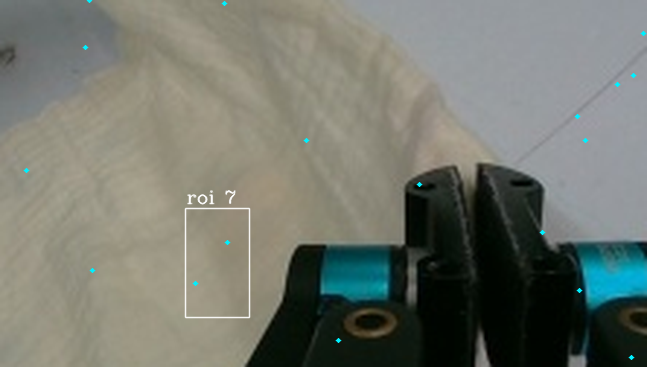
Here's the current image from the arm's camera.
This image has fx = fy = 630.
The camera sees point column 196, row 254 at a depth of 9.5 inches.
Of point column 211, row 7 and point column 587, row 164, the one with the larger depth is point column 211, row 7.
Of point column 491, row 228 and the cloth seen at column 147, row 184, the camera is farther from the cloth seen at column 147, row 184.
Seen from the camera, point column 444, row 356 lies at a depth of 3.1 inches.
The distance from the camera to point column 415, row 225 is 4.1 inches.
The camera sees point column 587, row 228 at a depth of 7.4 inches.
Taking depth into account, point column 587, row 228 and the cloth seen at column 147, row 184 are 7.0 inches apart.
